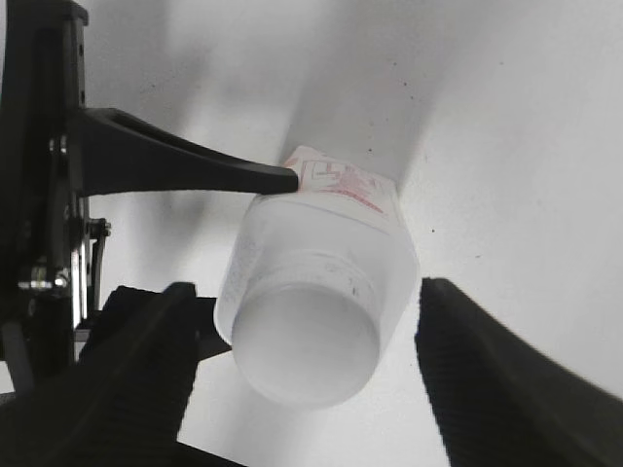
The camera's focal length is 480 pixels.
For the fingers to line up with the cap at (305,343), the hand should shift 0.001 m left.
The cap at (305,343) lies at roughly 0.117 m from the camera.
